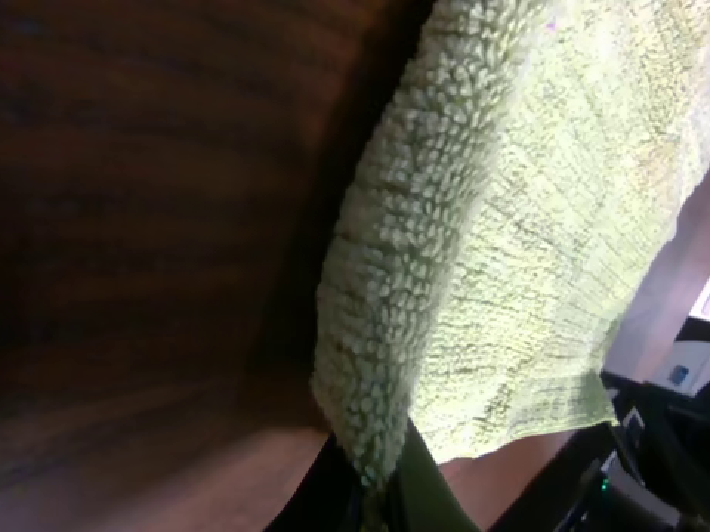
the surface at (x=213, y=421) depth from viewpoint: 3 in.
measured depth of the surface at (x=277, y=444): 4 in.
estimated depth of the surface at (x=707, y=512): 10 in.
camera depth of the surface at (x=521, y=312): 6 in.
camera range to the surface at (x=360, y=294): 3 in.
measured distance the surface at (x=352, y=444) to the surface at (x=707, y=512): 11 in.
